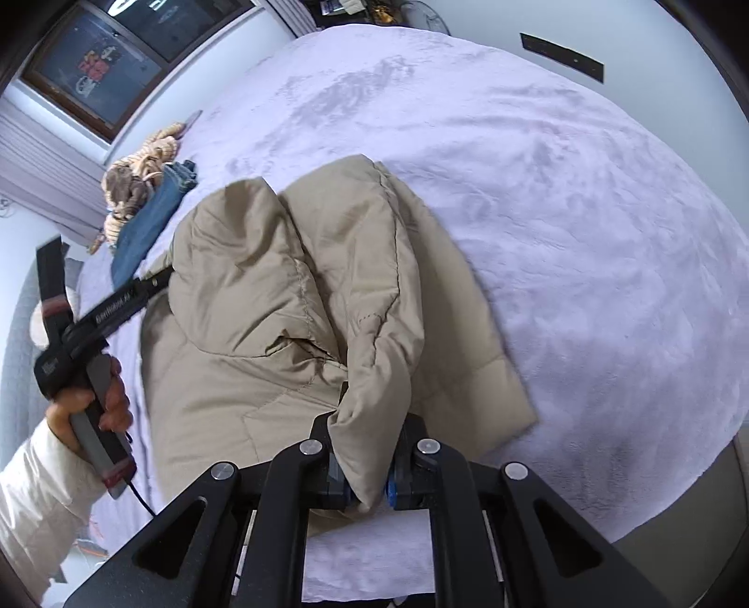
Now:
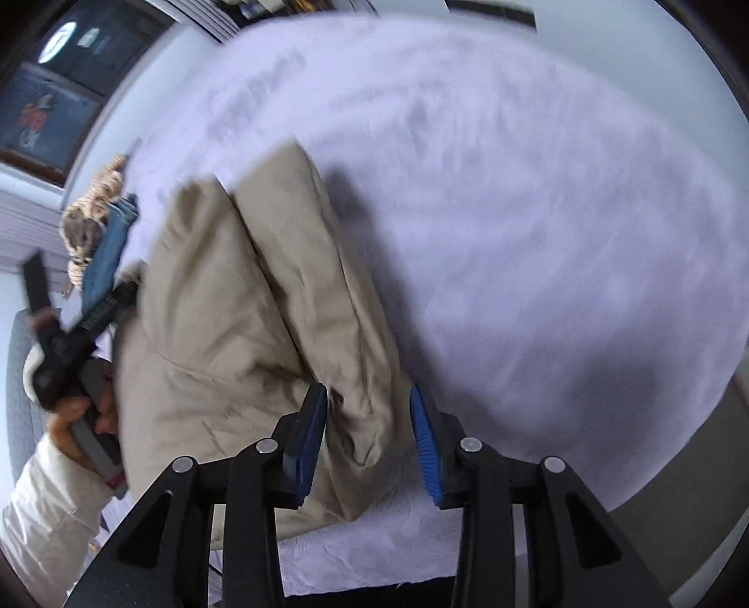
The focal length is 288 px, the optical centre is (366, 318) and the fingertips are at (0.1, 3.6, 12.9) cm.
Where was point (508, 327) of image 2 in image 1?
[616, 343]
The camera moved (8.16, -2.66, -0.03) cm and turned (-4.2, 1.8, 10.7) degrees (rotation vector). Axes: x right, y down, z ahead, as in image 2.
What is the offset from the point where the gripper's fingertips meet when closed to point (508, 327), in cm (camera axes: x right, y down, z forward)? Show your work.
In image 1: (616, 343)
Lens distortion: too large to triangulate
Estimated depth ≈ 13.7 cm
Right of the camera ≈ 7.4 cm
Down from the camera ≈ 0.4 cm
Offset = (right, down, depth) - fingertips = (7.4, 0.4, 13.7) - (0.1, 3.6, 12.9) = (7.3, -3.2, 0.8) cm
Between the fingers? no
